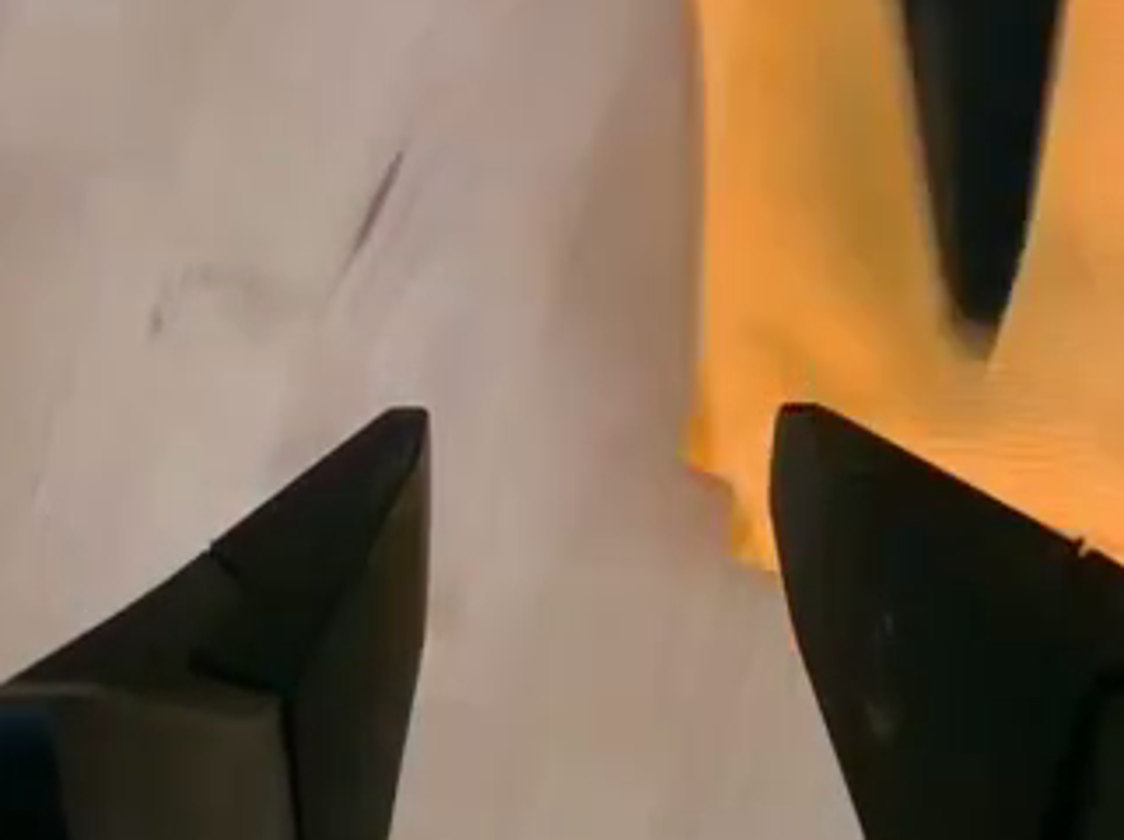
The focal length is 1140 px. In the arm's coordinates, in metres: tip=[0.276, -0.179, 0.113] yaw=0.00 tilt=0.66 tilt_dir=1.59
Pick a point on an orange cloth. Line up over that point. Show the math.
Orange cloth: pixel (1052, 418)
Where the gripper would land: (551, 558)
Gap right in the image ≈ 0.090 m
Gap up in the image ≈ 0.023 m
Image right, in the arm's axes = (cos(yaw), sin(yaw)) = (cos(0.00), sin(0.00)) = (1.000, 0.000)
Image up, in the arm's axes = (-sin(yaw), cos(yaw)) = (0.000, 1.000)
Move = gap right × image right + gap up × image up = 0.090 × (1.000, 0.000) + 0.023 × (0.000, 1.000) = (0.090, 0.023) m
Goal = tip + move = (0.276, -0.179) + (0.090, 0.023) = (0.366, -0.156) m
Distance to move = √(0.090² + 0.023²) = 0.093 m
Lined up already (within 0.02 m)? 0.093 ≥ 0.02, so no
